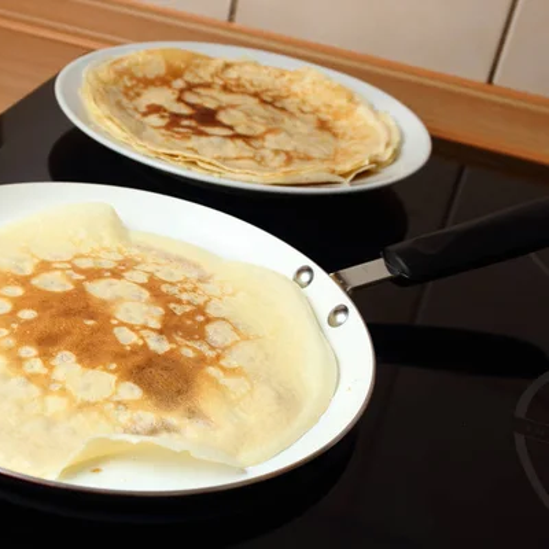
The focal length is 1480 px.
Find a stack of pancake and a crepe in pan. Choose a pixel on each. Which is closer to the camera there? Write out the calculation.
Stack of pancake: pixel (238, 117), depth ~ 102.0 cm
Crepe in pan: pixel (100, 347), depth ~ 72.7 cm
Depths: 72.7 < 102.0
Closer to the camera: crepe in pan
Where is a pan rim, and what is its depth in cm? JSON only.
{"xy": [61, 482], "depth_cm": 63.9}
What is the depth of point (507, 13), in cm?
112.3
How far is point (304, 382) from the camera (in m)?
0.737
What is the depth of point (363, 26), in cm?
117.8
